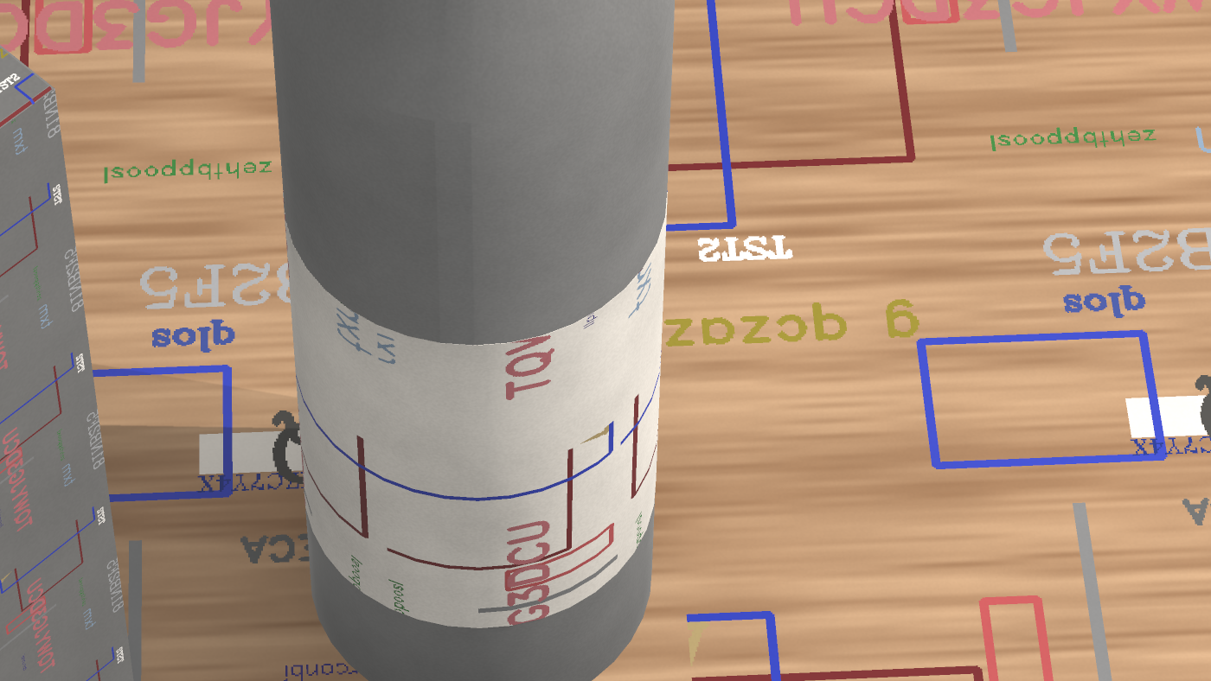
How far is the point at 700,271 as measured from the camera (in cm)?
119.2

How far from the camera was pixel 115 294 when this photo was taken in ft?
3.89

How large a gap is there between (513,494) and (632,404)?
0.04 metres

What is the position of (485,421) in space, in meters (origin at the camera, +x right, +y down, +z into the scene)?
(-0.027, 0.018, 1.005)

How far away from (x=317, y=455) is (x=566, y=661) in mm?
90

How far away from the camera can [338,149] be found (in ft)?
3.09

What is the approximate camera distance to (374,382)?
3.293ft

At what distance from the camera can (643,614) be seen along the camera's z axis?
1123 mm

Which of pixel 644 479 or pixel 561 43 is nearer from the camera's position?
pixel 561 43

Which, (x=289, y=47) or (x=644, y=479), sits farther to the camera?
(x=644, y=479)

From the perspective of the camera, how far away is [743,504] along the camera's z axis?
1146 millimetres

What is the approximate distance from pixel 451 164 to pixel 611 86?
0.04 meters

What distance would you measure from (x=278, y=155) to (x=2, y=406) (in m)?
0.32

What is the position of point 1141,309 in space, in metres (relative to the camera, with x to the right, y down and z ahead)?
(0.145, -0.008, 1.186)

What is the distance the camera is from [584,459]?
3.384 feet

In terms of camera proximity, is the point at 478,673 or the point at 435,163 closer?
the point at 435,163

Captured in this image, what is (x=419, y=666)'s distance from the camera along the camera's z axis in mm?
1092

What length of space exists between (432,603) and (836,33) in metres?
0.26

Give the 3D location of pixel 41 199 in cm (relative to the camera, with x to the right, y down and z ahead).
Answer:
(-11.2, -2.8, 87.2)

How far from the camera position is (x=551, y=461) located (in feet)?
3.36

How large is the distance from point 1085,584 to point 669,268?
147 millimetres
